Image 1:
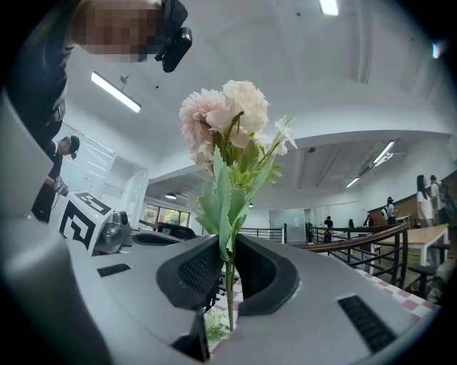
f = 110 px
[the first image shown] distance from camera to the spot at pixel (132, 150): 269 centimetres
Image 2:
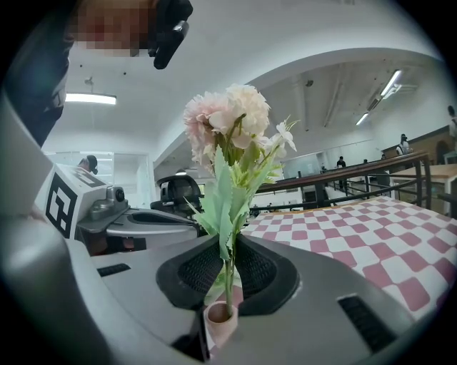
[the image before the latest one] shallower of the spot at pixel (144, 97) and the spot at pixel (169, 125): the spot at pixel (144, 97)
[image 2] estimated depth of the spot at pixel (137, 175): 326 centimetres
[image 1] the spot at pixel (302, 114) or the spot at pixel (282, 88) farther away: the spot at pixel (282, 88)
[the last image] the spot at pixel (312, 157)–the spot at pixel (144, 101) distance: 924 centimetres
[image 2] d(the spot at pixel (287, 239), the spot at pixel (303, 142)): 718 centimetres
